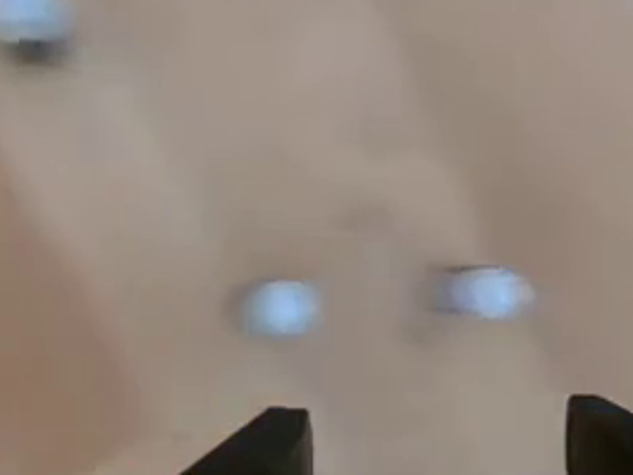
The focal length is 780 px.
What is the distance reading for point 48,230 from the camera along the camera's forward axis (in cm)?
26.2

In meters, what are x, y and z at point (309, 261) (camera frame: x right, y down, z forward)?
(-0.002, 0.009, 0.281)

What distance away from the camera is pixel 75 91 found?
26.5cm

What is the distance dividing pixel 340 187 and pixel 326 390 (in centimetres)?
7.5

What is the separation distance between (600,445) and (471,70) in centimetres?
22.8

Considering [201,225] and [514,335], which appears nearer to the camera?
[201,225]

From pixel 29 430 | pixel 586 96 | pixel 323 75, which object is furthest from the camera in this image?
pixel 586 96

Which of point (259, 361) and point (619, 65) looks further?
point (619, 65)

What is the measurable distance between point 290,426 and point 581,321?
24.1 centimetres

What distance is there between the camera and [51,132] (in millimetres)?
263

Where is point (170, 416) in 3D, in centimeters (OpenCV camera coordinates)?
(-5.1, 6.3, 27.0)

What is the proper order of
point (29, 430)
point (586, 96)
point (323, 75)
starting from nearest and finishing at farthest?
point (29, 430) < point (323, 75) < point (586, 96)

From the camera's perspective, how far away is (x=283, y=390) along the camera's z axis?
0.278m

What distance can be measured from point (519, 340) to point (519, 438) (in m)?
0.039

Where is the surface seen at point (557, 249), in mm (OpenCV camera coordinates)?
(97, 5, 303)

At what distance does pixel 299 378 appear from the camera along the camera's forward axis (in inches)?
11.01

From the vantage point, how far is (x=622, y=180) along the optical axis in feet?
1.018

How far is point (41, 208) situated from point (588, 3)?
0.728 feet

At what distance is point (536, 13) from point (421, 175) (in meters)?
0.080

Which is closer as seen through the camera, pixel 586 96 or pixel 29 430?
pixel 29 430

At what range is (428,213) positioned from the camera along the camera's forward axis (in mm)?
292

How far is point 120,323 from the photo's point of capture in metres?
0.267

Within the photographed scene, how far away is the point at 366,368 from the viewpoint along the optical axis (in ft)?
0.936
